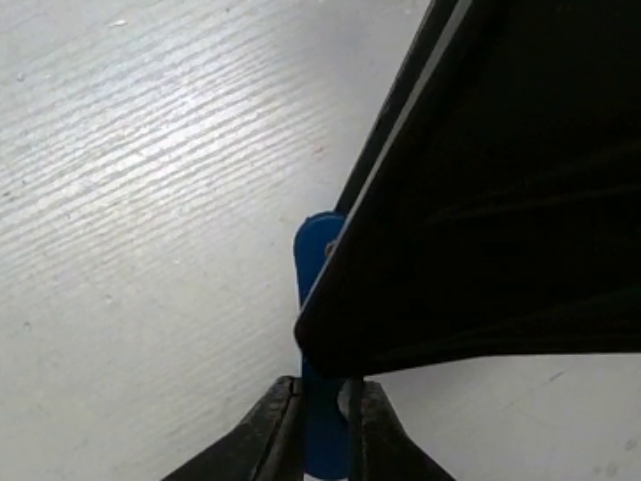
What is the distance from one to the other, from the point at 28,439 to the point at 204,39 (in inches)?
7.24

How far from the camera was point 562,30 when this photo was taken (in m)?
0.084

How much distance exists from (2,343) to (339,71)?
18.2 cm

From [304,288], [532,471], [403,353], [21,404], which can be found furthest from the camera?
[532,471]

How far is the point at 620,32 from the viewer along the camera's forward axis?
0.082 metres

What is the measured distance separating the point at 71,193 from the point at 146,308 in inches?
2.19

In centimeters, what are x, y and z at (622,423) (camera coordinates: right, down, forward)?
(14.4, 8.7, 31.5)

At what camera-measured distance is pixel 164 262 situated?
29.6 centimetres

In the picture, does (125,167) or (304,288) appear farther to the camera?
(125,167)

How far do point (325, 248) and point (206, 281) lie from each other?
0.169 meters

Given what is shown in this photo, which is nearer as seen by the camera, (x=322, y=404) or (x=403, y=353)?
(x=403, y=353)

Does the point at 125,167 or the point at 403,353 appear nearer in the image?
the point at 403,353

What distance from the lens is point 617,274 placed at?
3.81 inches

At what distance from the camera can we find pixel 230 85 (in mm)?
298

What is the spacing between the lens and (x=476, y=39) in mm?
84

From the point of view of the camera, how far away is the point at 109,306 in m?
0.294

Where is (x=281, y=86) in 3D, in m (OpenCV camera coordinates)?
(-0.016, -0.064, 0.300)

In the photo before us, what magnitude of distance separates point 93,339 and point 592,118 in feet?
0.820

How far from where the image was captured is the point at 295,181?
0.987 ft

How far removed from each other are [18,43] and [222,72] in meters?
0.081

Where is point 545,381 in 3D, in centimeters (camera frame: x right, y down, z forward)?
(10.5, 6.6, 31.1)

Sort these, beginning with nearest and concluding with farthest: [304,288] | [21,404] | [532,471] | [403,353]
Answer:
[403,353], [304,288], [21,404], [532,471]

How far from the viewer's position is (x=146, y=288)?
0.968 ft
